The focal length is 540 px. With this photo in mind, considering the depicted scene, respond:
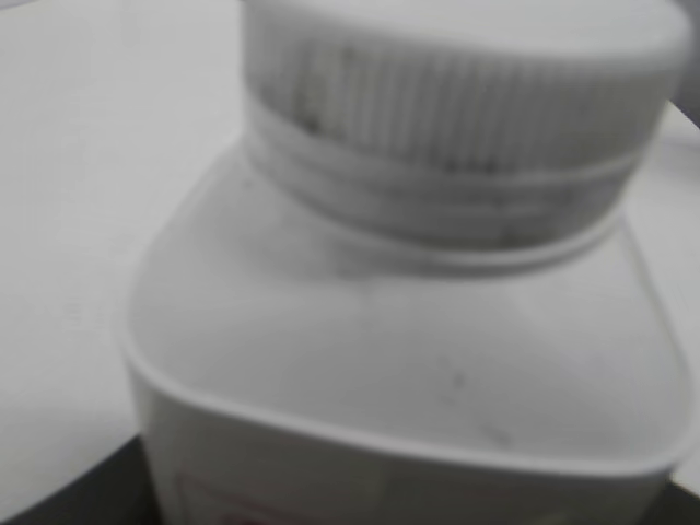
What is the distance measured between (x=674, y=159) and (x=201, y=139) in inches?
11.31

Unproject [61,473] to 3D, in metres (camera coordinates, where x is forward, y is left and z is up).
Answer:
(0.128, 0.068, -0.054)

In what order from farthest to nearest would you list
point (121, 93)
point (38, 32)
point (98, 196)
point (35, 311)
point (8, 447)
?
1. point (38, 32)
2. point (121, 93)
3. point (98, 196)
4. point (35, 311)
5. point (8, 447)

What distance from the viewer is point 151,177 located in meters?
0.247

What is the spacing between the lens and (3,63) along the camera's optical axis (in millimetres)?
337

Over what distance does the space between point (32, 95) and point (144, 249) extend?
16.7 cm

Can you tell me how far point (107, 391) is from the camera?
14.9 cm

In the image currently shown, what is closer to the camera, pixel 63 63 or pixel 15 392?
pixel 15 392

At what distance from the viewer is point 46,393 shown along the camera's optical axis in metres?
0.145

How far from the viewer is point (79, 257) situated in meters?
0.194

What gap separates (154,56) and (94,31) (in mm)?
70

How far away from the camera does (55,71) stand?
0.337 m

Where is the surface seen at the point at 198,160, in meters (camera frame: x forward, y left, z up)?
(0.267, 0.075, 0.042)

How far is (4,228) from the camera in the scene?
20.3 cm

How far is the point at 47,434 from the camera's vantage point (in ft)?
0.444

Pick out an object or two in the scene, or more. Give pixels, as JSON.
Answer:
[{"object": "ribbed cap", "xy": [459, 98]}]

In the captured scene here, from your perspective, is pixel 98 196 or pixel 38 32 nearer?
pixel 98 196
